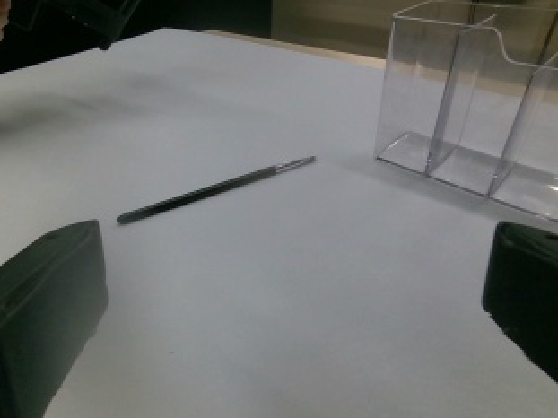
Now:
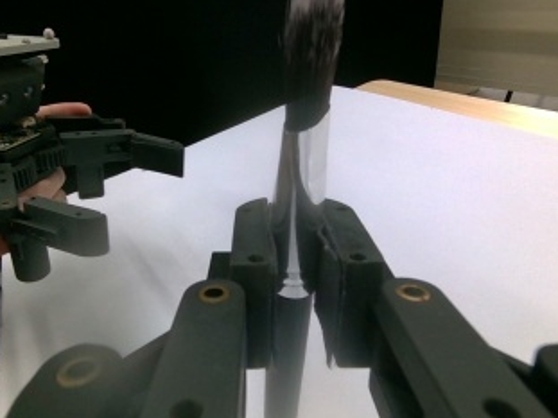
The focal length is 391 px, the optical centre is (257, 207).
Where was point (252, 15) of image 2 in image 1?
out of view
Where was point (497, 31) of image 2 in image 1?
[318, 20]
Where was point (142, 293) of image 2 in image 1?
out of view
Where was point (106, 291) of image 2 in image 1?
out of view
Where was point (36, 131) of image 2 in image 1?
out of view
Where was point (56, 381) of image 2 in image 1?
on the gripper
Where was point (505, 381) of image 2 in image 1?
on the gripper
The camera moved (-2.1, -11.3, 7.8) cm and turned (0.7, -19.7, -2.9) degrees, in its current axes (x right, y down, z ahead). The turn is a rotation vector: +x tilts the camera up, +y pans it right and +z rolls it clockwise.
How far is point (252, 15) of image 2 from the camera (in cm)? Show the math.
In image 1: out of view, so can't triangulate
Depth ≈ 86.0 cm
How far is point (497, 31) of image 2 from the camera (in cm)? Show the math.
In image 1: (318, 20)
Lens distortion: small
Without the rotation = (318, 20) rotated by (-0.7, 19.7, 2.9) degrees = (480, 10)
Disparity in y = 10 − 31 = -21 px
Pixels from centre = 10 − 207 = -197 px
Depth = (focal length × move down − pixels from centre × move ahead) / disparity = (391 × (-11.3) − (-197) × 7.8) / (-21) = (-4418.3 − (-1536.6)) / (-21) = -2881.7 / (-21) = 137.2 cm
